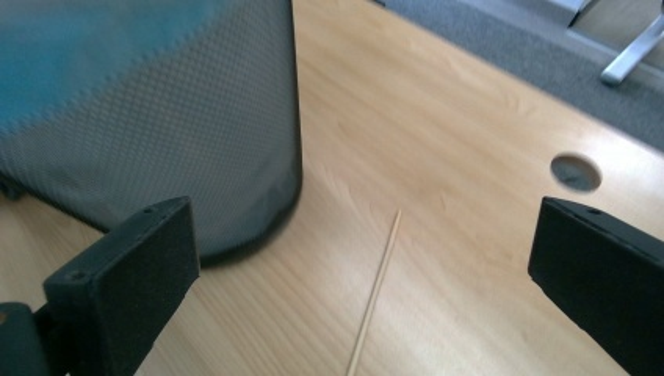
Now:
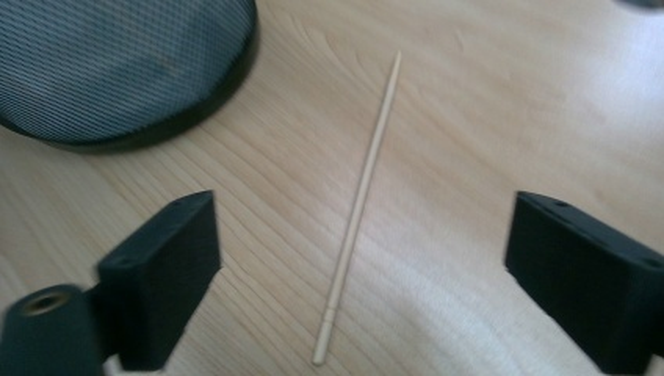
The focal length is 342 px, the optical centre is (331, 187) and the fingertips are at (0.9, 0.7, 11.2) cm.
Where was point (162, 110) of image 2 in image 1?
[233, 238]
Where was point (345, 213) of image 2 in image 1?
[354, 334]
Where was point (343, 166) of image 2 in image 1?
[355, 298]
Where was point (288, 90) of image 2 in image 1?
[320, 230]
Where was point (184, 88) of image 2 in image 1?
[248, 224]
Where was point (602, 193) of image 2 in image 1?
[527, 335]
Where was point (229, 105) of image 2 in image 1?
[278, 239]
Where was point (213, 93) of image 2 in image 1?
[268, 229]
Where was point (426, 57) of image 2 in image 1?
[419, 213]
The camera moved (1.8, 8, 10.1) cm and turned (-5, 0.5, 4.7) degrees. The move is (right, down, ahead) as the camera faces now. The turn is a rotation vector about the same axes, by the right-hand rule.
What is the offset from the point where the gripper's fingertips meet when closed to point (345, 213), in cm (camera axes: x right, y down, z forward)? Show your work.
In image 1: (354, 334)
Lens distortion: small
Without the rotation = (354, 334) rotated by (5, -0.5, -4.7) degrees = (361, 298)
Shift in y = 298 - 213 = 85 px
Pixels from centre = 298 - 187 = 111 px
Depth = (focal length · move down - pixels from centre · move ahead) / shift = (342 · 8 - 111 · 10.1) / 85 = (2736 - 1121.1) / 85 = 1614.9 / 85 = 19.0 cm
Right of the camera = (x - centre x) · depth / focal length = (345 - 331) · 19.0 / 342 = 0.8 cm
Down from the camera = (y - centre y) · depth / focal length = (213 - 187) · 19.0 / 342 = 1.4 cm
Offset = (right, down, depth) - fingertips = (0.8, 1.4, 19.0) - (0.9, 0.7, 11.2) = (-0.1, 0.7, 7.8) cm
Between the fingers? no
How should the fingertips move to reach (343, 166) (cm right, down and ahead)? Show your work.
In image 1: (355, 298)
Lens distortion: small
Without the rotation = (355, 298) rotated by (5, -0.5, -4.7) degrees = (359, 264)
Shift in y = 264 - 166 = 98 px
Pixels from centre = 264 - 187 = 77 px
Depth = (focal length · move down - pixels from centre · move ahead) / shift = (342 · 8 - 77 · 10.1) / 98 = (2736 - 777.7) / 98 = 1958.3 / 98 = 20.0 cm
Right of the camera = (x - centre x) · depth / focal length = (343 - 331) · 20.0 / 342 = 0.7 cm
Down from the camera = (y - centre y) · depth / focal length = (166 - 187) · 20.0 / 342 = -1.2 cm
Offset = (right, down, depth) - fingertips = (0.7, -1.2, 20.0) - (0.9, 0.7, 11.2) = (-0.2, -1.9, 8.8) cm
Between the fingers? no
